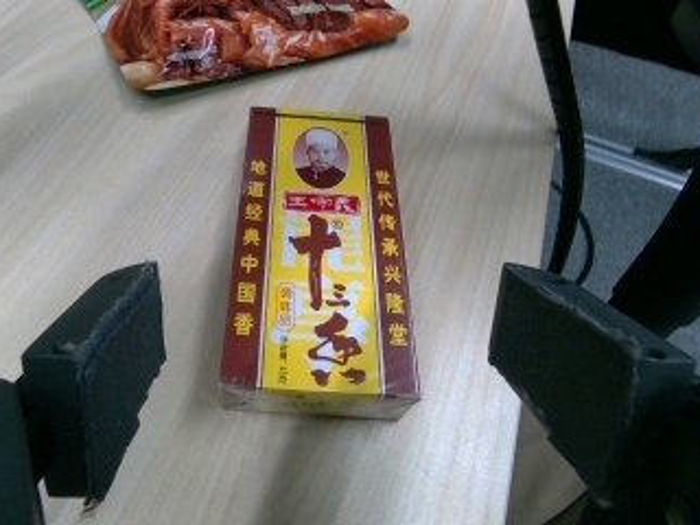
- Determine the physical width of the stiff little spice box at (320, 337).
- 0.057 metres.
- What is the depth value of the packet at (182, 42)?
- 0.237 metres.
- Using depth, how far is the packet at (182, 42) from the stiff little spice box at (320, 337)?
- 0.175 metres.
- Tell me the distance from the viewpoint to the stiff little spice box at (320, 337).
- 0.143 metres.
